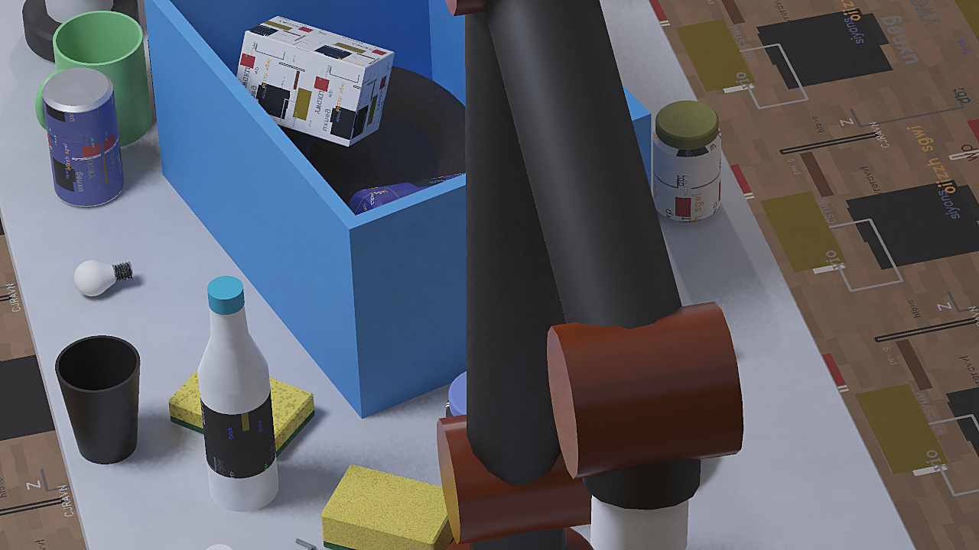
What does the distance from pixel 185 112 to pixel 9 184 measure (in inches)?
8.83

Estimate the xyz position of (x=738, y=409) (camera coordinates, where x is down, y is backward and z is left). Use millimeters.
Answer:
(89, -2633, -165)

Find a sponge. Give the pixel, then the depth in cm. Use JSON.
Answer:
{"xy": [385, 513], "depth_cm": 336.3}

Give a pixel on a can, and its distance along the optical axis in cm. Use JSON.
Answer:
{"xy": [83, 137], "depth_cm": 368.3}

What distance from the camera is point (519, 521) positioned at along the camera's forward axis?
126.29 inches

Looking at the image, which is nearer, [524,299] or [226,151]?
[524,299]

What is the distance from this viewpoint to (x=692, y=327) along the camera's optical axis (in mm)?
2643

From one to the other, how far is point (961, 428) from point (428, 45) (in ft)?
3.79

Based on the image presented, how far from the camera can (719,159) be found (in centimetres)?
367.1

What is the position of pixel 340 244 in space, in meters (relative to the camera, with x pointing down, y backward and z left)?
(-0.026, -3.400, 0.127)

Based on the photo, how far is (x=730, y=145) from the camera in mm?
5140

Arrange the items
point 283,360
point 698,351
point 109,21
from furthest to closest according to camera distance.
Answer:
point 109,21
point 283,360
point 698,351

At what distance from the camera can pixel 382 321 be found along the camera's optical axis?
11.330 feet

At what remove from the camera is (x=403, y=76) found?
12.247 ft

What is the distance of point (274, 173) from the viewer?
11.445 feet

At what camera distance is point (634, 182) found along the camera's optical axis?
8.809ft

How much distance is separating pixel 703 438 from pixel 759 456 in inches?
32.57

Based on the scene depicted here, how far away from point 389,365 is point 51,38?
24.08 inches

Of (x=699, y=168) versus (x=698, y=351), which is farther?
(x=699, y=168)
